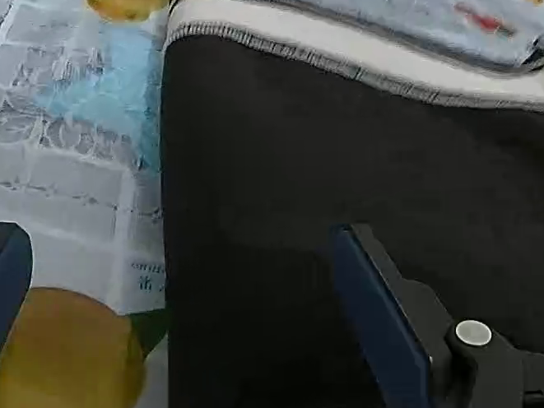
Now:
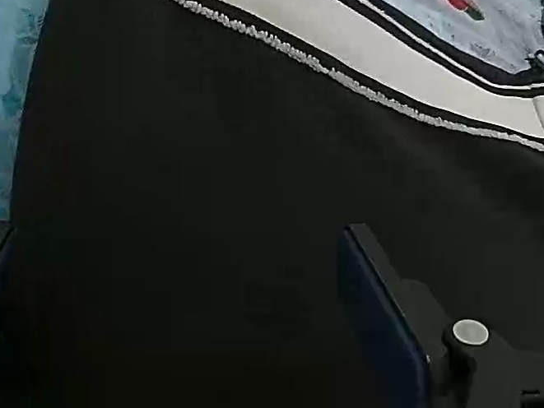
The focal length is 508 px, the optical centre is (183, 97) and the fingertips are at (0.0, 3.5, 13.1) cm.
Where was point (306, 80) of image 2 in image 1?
[350, 86]
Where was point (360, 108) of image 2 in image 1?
[389, 99]
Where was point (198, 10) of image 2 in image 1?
[259, 51]
